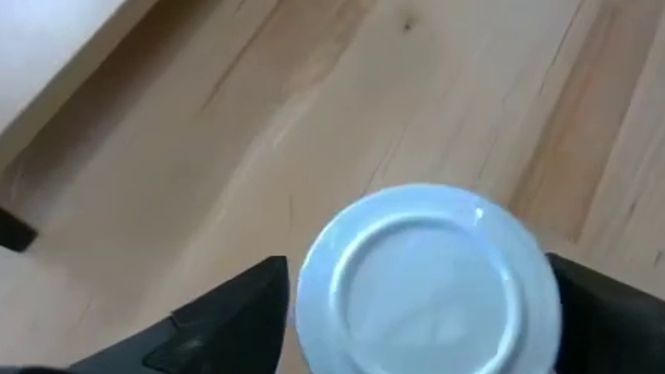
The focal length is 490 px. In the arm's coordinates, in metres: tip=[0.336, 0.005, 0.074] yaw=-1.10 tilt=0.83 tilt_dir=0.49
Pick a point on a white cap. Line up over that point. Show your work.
White cap: at (428, 313)
Spot straight below the gripper: (405, 279)
Error right in the image: about 0.002 m
Error up in the image: about -0.014 m
Image right, in the arm's axes = (cos(yaw), sin(yaw)) = (cos(-1.10), sin(-1.10)) = (0.454, -0.891)
Image up, in the arm's axes = (-sin(yaw), cos(yaw)) = (0.891, 0.454)
Move = error right * image right + error up * image up = 0.002 * (0.454, -0.891) + (-0.014) * (0.891, 0.454) = (-0.012, -0.008) m
New position = tip + move = (0.336, 0.005) + (-0.012, -0.008) = (0.324, -0.003) m
Distance to move = sqrt((-0.012)^2 + (-0.008)^2) = 0.014 m
Already lined up (within 0.02 m)? 0.014 < 0.02, so yes
